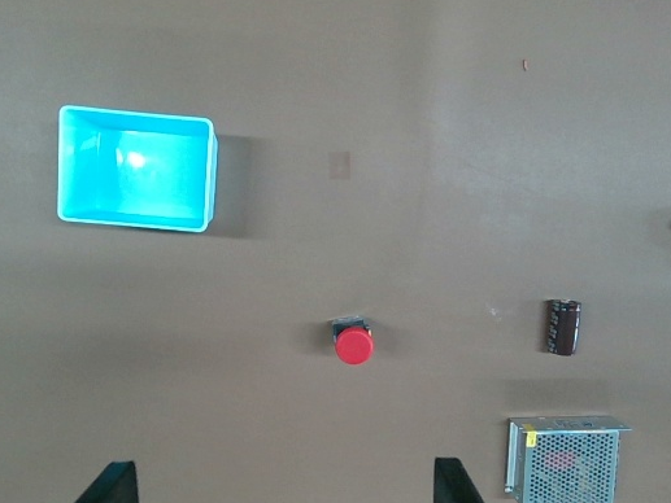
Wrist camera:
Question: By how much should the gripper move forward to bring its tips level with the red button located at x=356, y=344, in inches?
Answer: 13.7 in

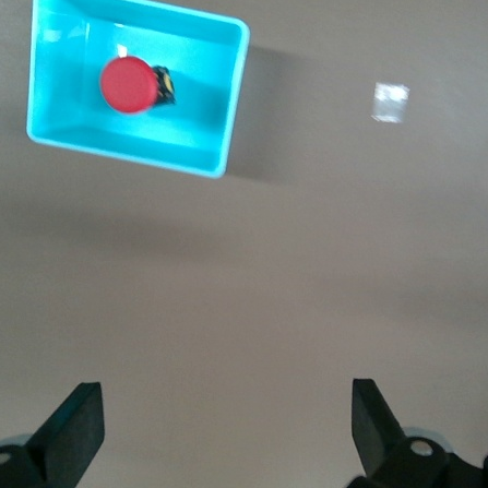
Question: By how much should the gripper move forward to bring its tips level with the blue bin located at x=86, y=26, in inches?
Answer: 7.9 in

